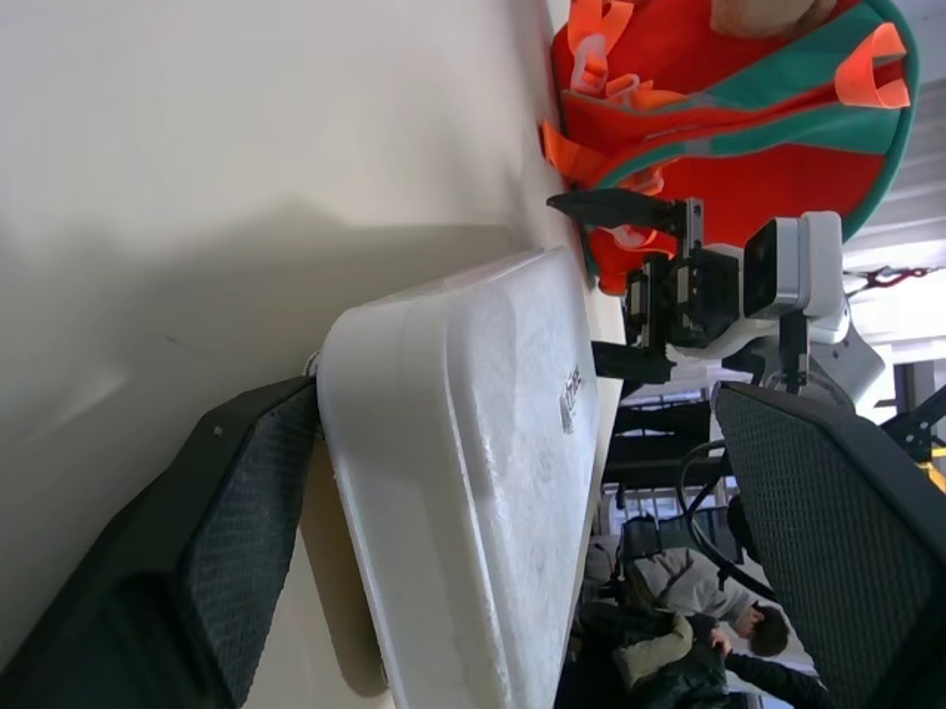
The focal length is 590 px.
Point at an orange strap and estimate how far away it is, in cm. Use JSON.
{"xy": [855, 81], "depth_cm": 30.3}
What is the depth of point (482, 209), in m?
0.226
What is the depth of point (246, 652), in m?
0.069
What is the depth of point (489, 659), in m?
0.090
